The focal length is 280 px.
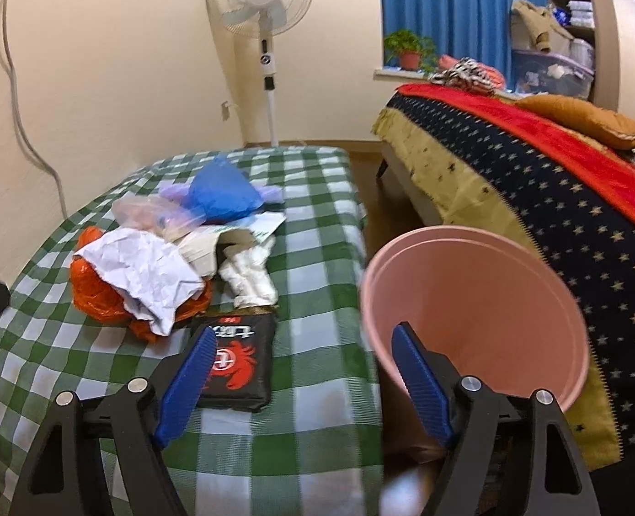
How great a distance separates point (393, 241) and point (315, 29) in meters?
1.399

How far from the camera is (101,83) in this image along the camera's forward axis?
1.192ft

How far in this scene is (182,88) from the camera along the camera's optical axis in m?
0.725

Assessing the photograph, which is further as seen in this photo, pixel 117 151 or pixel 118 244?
pixel 117 151

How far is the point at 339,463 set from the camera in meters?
0.122

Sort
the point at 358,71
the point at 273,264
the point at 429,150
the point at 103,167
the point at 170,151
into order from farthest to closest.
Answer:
1. the point at 358,71
2. the point at 170,151
3. the point at 429,150
4. the point at 103,167
5. the point at 273,264

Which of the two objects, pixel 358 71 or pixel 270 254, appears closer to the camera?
pixel 270 254

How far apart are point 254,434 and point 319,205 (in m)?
0.266

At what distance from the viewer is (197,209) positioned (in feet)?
0.828

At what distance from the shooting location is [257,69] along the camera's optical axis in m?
1.234

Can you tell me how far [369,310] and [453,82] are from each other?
2.887 feet

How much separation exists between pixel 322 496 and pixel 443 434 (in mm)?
95

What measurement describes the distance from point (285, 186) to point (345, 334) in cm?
26.3

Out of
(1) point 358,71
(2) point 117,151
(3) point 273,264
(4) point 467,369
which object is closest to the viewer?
(3) point 273,264

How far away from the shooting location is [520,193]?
0.301m

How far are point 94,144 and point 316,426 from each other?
600mm

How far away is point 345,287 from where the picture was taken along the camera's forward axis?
0.228 m

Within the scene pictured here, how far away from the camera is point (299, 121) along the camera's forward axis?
141.7 cm

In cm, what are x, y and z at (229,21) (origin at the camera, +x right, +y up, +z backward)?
(-35.7, 100.7, -83.2)

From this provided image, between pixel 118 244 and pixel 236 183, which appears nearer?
pixel 118 244

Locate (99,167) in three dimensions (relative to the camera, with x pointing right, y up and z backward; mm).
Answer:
(-437, 184, -420)

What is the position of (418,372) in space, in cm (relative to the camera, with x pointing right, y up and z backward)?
(3.4, -3.8, -8.5)

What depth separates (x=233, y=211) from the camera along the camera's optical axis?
26.6cm
